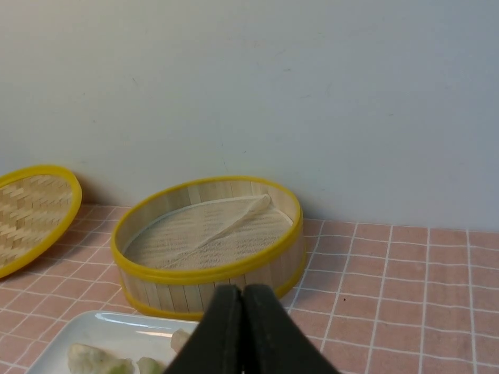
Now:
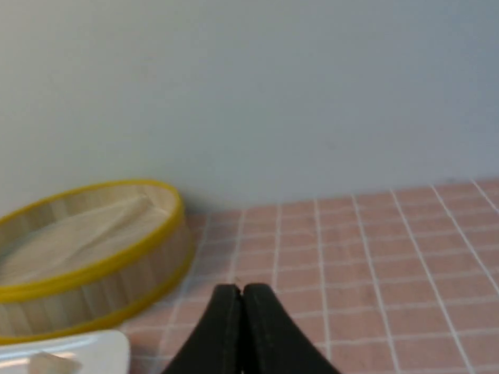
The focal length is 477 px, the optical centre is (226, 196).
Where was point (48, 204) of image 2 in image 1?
[186, 189]
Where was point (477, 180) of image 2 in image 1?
out of view
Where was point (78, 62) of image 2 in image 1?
[231, 74]
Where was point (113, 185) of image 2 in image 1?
[243, 182]
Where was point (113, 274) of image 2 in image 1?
[241, 278]
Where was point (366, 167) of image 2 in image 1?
[488, 208]
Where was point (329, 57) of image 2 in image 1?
[471, 102]
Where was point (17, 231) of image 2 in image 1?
[160, 210]
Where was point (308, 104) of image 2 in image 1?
[440, 141]
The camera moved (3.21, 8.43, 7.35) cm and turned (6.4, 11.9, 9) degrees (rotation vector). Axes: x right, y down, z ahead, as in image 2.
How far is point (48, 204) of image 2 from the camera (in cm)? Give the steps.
Same point in image 1: (186, 189)
Lens distortion: small
With the camera's turn undone = (186, 189) rotated by (-6.4, -11.9, -9) degrees = (86, 258)
Parallax in y = 258 − 204 = 54 px
Pixels from centre = 258 − 196 = 62 px
Depth = (focal length × move down − pixels from centre × move ahead) / parallax = (477 × 8.43 − 62 × 7.35) / 54 = (4021.11 − 455.7) / 54 = 3565.41 / 54 = 66.0 cm
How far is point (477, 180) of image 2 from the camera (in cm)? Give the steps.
Same point in image 1: out of view, so can't triangulate
Estimated depth ≈ 59.6 cm
